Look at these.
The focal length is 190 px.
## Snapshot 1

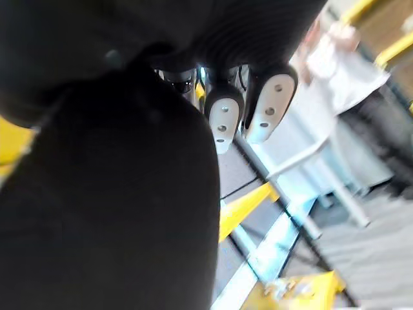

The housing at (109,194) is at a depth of 2.4 inches.
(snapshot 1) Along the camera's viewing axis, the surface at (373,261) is 43.2 inches out.
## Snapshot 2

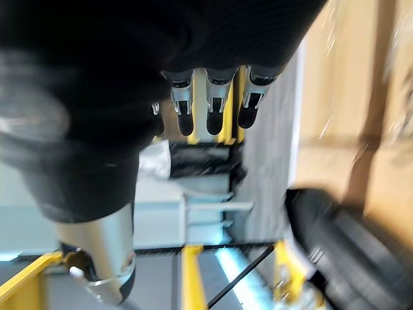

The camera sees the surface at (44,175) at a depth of 2.7 inches.
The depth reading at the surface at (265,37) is 2.5 inches.
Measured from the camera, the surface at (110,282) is 5.5 inches away.
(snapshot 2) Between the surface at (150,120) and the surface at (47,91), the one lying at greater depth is the surface at (150,120).
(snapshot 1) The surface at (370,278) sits 39.6 inches from the camera.
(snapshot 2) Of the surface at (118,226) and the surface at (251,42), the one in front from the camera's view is the surface at (251,42).
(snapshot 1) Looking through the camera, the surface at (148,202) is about 2.6 inches away.
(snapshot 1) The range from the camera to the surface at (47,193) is 2.2 inches.
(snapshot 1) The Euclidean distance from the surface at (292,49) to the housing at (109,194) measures 3.1 inches.
